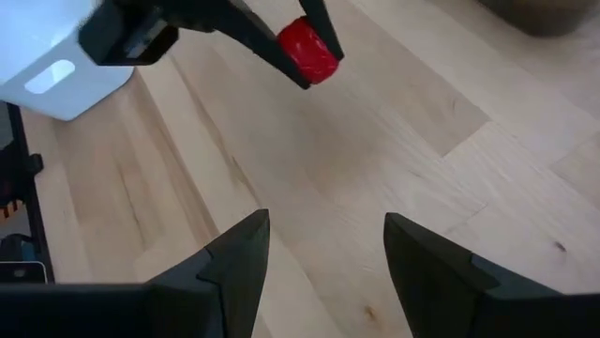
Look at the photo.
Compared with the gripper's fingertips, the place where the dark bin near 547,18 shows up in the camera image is higher.
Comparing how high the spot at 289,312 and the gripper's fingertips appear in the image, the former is lower.
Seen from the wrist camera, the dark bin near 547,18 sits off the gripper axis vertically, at 8.5 cm up.
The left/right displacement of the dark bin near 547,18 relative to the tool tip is 18.1 cm to the right.
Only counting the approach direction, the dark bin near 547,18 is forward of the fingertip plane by 16.8 cm.
